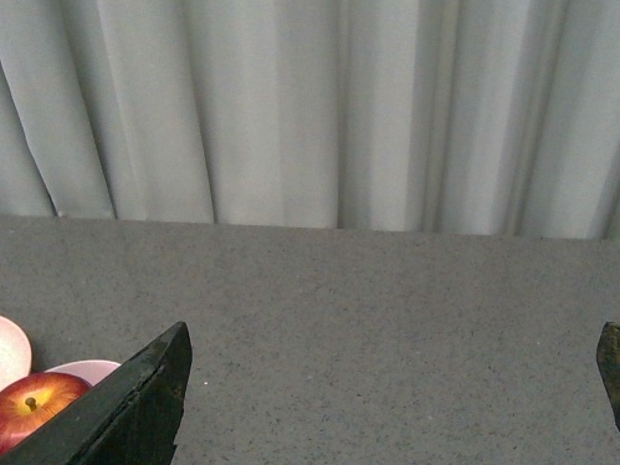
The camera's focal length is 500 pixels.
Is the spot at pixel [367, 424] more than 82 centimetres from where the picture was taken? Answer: no
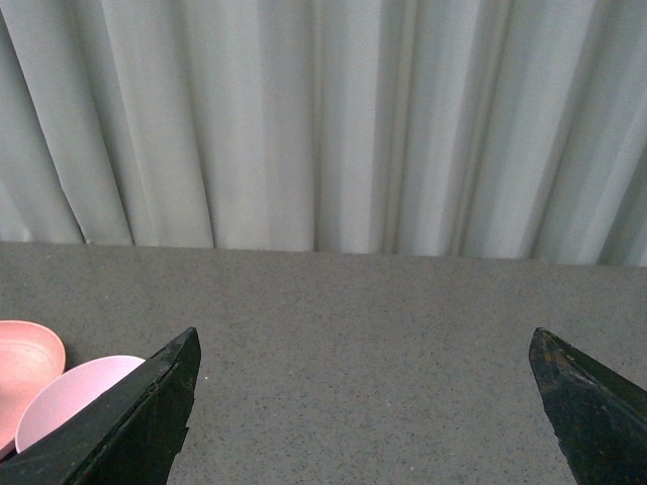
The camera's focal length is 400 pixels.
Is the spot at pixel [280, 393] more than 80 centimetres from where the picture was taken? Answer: no
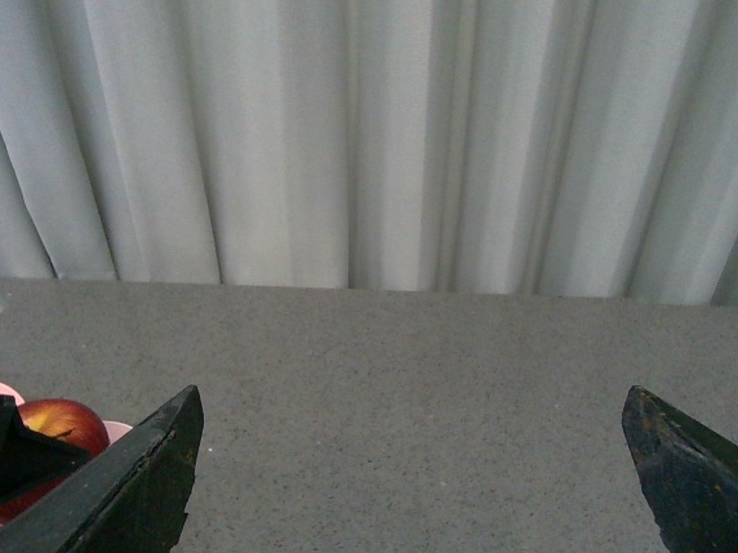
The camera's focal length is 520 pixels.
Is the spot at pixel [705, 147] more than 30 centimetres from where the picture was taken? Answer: yes
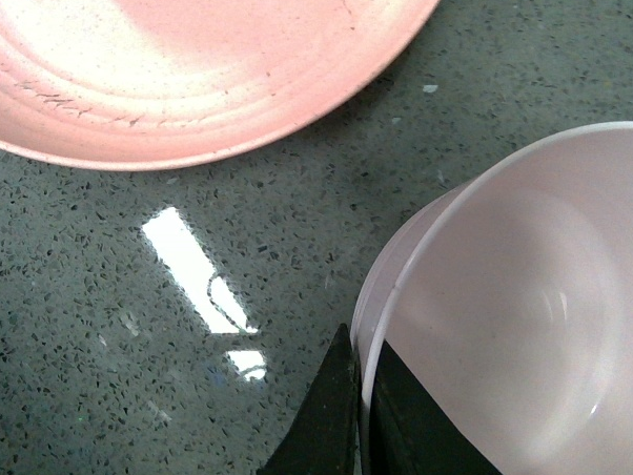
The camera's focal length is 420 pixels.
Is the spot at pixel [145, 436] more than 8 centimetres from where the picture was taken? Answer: yes
